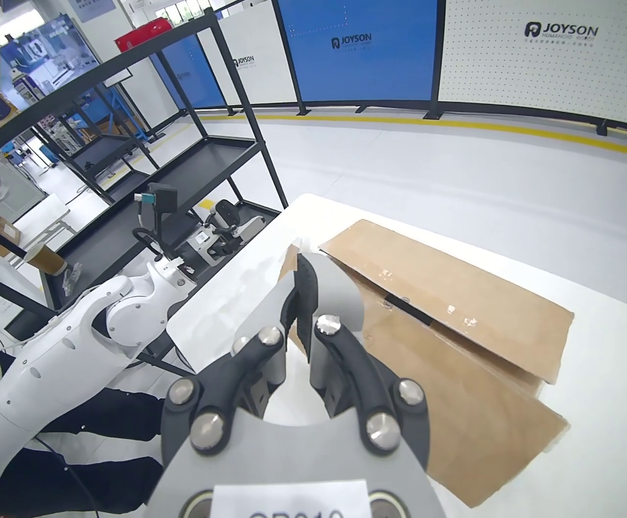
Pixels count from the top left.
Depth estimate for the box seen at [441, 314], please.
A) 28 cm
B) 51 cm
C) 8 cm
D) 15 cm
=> A
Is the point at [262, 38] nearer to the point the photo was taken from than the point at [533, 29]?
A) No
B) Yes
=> A
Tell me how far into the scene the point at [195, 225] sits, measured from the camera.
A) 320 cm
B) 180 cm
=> B
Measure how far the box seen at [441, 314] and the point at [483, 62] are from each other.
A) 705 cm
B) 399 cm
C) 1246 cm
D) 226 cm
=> D
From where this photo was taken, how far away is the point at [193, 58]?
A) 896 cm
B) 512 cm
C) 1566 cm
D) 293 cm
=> D
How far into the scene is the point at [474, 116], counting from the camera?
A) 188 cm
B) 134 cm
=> A
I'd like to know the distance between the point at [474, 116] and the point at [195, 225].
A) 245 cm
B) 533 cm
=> A
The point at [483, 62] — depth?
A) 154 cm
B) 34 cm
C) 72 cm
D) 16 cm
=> A
